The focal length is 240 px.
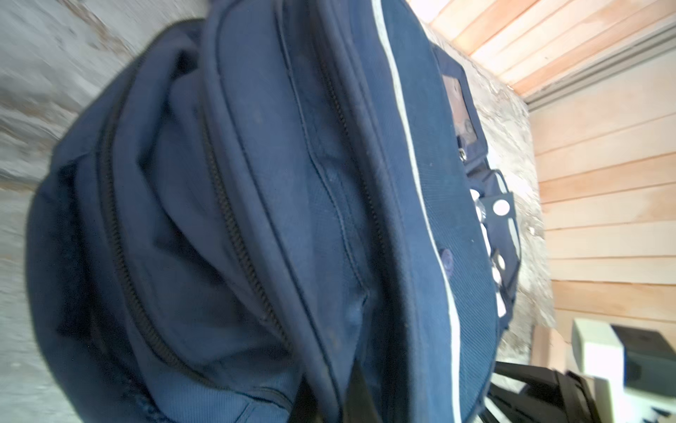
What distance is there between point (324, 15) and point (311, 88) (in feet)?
0.071

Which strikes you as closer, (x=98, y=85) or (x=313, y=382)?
(x=313, y=382)

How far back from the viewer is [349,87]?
0.264 feet

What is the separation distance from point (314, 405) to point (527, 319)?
573 millimetres

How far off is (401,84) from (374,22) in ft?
0.090

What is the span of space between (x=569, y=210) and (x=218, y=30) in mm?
807

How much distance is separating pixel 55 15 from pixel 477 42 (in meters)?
0.624

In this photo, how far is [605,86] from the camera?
0.548m

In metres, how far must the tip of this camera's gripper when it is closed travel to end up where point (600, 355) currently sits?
0.211

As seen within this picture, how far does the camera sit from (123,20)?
0.187 m

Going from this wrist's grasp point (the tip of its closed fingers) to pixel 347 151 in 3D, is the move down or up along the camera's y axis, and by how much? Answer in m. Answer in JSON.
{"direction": "up", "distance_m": 0.073}

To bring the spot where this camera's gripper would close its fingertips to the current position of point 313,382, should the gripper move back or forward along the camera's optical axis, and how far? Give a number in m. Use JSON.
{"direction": "back", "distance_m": 0.030}

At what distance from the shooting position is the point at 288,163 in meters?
0.078

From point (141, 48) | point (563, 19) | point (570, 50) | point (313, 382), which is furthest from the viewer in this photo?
point (570, 50)

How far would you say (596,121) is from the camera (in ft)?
1.826

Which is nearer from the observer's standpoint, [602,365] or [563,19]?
[602,365]

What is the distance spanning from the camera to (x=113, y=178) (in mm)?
97

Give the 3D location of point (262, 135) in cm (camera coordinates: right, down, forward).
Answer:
(-2.2, -2.4, 7.5)

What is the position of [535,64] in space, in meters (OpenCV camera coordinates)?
(0.470, -0.329, 0.545)

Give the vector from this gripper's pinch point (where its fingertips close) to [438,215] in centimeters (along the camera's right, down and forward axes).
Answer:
(5.6, -5.1, 2.7)

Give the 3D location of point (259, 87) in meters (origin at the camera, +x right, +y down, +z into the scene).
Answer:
(-0.024, -0.040, 0.079)

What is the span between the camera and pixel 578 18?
1.471 feet

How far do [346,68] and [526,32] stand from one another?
62.2 cm

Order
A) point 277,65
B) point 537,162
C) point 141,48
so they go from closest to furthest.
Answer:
point 277,65
point 141,48
point 537,162

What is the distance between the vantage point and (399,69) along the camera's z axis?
109 mm

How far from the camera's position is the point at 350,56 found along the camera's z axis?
81mm

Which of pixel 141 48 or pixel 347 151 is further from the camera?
pixel 141 48
